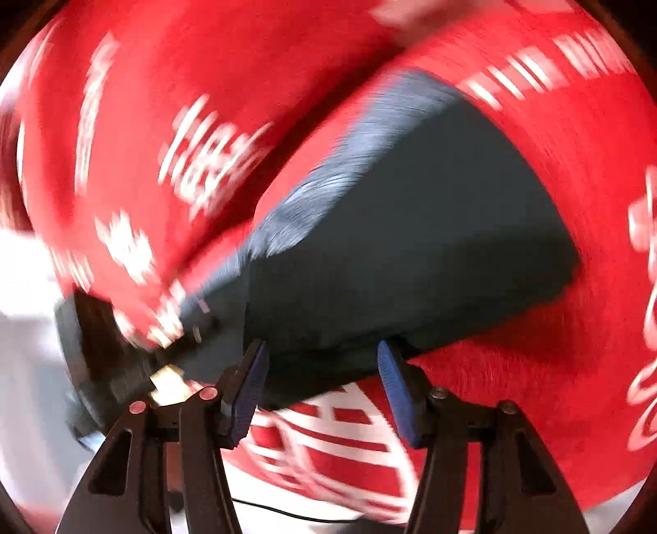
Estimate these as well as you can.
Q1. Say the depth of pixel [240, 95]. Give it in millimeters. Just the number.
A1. 191

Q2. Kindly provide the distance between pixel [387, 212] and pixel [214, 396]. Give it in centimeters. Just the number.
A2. 11.2

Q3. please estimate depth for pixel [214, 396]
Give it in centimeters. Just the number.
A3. 7.4

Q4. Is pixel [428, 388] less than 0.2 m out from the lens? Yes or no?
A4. Yes.

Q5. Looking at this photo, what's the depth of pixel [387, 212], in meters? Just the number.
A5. 0.121

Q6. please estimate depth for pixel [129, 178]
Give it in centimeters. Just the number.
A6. 27.8

